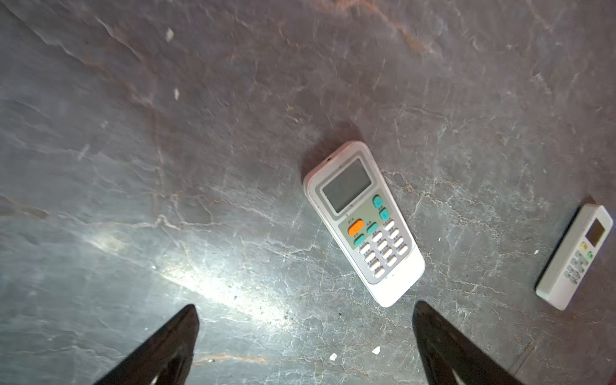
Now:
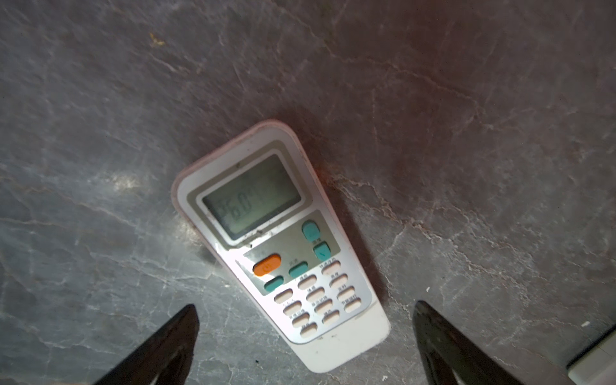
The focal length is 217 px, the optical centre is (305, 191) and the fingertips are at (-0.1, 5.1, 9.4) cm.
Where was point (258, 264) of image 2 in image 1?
[351, 226]
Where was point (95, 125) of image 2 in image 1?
[255, 157]
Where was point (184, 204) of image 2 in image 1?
[313, 193]
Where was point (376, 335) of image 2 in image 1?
[418, 272]
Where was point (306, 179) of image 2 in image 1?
[373, 170]
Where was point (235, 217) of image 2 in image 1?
[337, 198]
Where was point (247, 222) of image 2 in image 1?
[343, 201]
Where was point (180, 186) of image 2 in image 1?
[310, 182]
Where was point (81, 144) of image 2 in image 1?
[245, 169]
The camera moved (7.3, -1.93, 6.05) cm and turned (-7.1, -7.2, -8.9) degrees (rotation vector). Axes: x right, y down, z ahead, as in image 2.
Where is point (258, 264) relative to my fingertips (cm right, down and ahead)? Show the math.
Same point in image 1: (351, 226)
Lens distortion: small
With the camera's turn undone = (351, 226) rotated by (7.1, 7.2, 8.9) degrees = (375, 209)
Shift in x = 375 - 258 = 117 px
Pixels from centre = 375 - 305 = 70 px
Depth = (focal length * move right - pixels from centre * move ahead) / shift = (217 * 7.3 - 70 * 6.05) / 117 = (1584.1 - 423.5) / 117 = 1160.6 / 117 = 9.9 cm
Right of the camera ~ -2.1 cm
Down from the camera ~ 3.1 cm
From the fingertips = (right, down, depth) - fingertips = (-2.1, 3.1, 9.9) - (-0.1, 5.1, 9.4) = (-2.0, -2.0, 0.5) cm
Is that point where the fingertips would close? maybe
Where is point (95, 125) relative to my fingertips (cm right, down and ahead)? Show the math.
Same point in image 1: (255, 157)
Lens distortion: small
With the camera's turn undone = (255, 157) rotated by (7.1, 7.2, 8.9) degrees = (290, 124)
Shift in x = 290 - 95 = 195 px
Pixels from centre = 290 - 305 = -15 px
Depth = (focal length * move right - pixels from centre * move ahead) / shift = (217 * 7.3 - (-15) * 6.05) / 195 = (1584.1 - (-90.75)) / 195 = 1674.85 / 195 = 8.6 cm
Right of the camera ~ -8.3 cm
Down from the camera ~ -2.4 cm
From the fingertips = (right, down, depth) - fingertips = (-8.3, -2.4, 8.6) - (-0.1, 5.1, 9.4) = (-8.2, -7.5, -0.8) cm
Is that point where the fingertips would close? no
